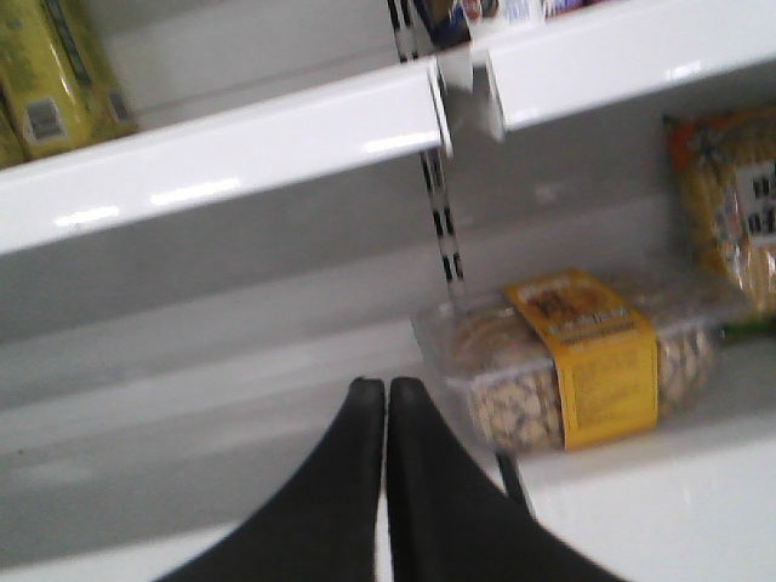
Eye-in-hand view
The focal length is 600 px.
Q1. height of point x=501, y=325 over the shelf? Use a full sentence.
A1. Point x=501, y=325 is 87mm above the shelf.

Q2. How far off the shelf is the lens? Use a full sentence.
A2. The camera is 303mm above the shelf.

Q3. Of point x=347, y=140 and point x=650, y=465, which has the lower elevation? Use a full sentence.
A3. The one that's lower is point x=650, y=465.

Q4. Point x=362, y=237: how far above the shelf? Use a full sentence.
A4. Point x=362, y=237 is 151mm above the shelf.

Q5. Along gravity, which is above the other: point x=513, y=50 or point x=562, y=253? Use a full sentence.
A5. Of point x=513, y=50 and point x=562, y=253, point x=513, y=50 is higher.

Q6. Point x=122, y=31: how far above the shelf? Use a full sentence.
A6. Measured up from the shelf, point x=122, y=31 is at 396mm.

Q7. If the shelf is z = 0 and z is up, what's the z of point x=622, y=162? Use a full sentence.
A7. Relative to the shelf, the height of point x=622, y=162 is 160mm.

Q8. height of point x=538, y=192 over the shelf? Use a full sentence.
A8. Measured up from the shelf, point x=538, y=192 is at 152mm.

